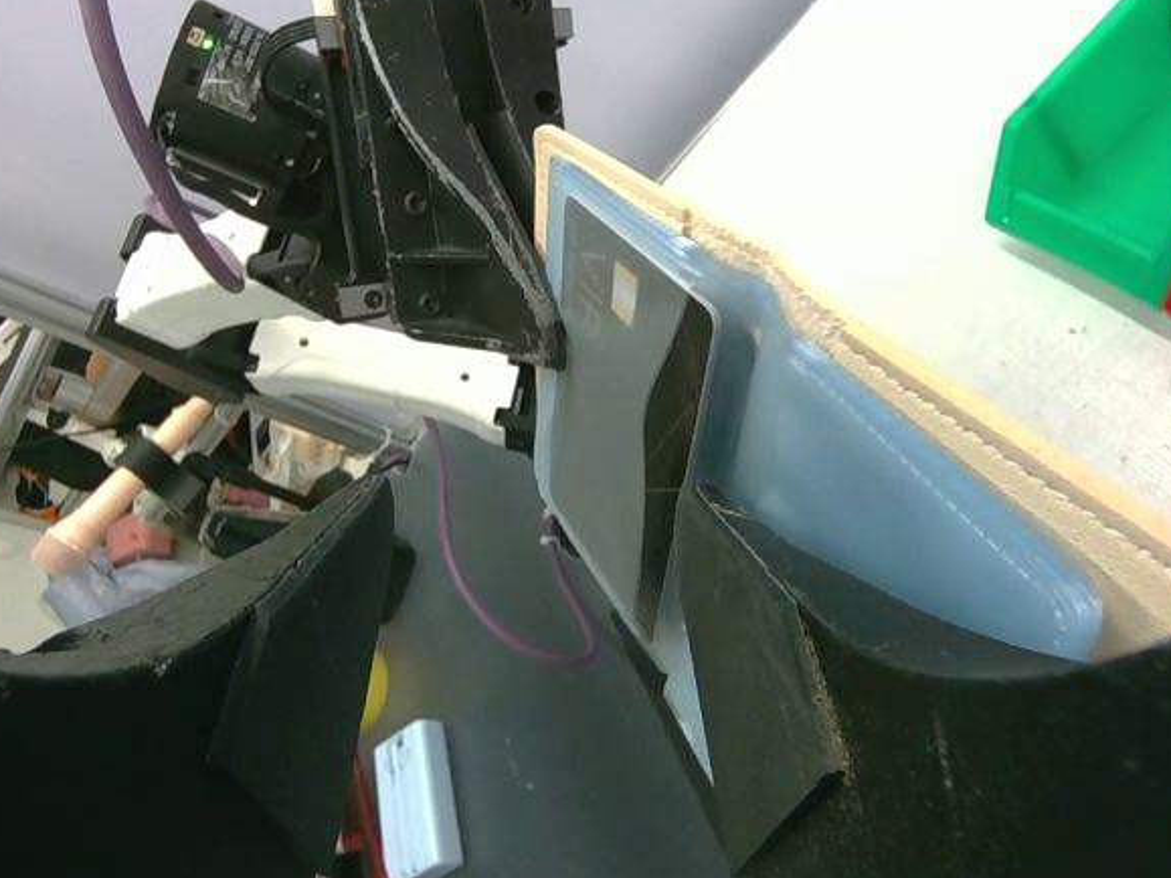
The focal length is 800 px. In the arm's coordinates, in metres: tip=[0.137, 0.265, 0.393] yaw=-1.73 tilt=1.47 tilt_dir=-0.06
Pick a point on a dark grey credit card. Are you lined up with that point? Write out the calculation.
Dark grey credit card: at (623, 409)
Where the gripper would land if lowered vertically: (1104, 740)
Offset right in the image: about 0.010 m (as if seen from straight overhead; perspective puts the point's pixel left of the landing spot)
Offset up in the image: about 0.023 m
Image right, in the arm's axes = (cos(yaw), sin(yaw)) = (cos(-1.73), sin(-1.73)) = (-0.159, -0.987)
Image up, in the arm's axes = (-sin(yaw), cos(yaw)) = (0.987, -0.159)
Move = offset right * image right + offset up * image up = 0.010 * (-0.159, -0.987) + 0.023 * (0.987, -0.159) = (0.021, -0.014) m
Target = tip + move = (0.137, 0.265) + (0.021, -0.014) = (0.158, 0.251) m
Distance to move = sqrt(0.021^2 + (-0.014)^2) = 0.025 m
Lined up (within 0.02 m)? 0.025 >= 0.02, so no
